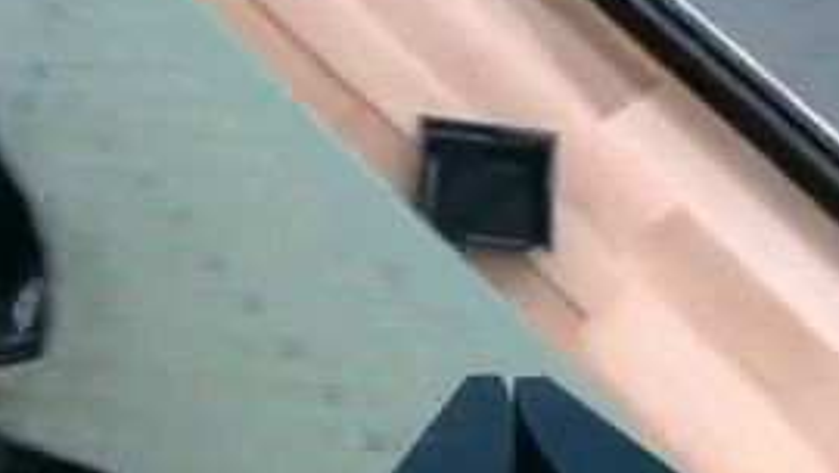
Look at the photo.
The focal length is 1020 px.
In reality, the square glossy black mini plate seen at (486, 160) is 5.9 centimetres wide.
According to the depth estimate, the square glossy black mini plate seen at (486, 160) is 45.4 centimetres from the camera.
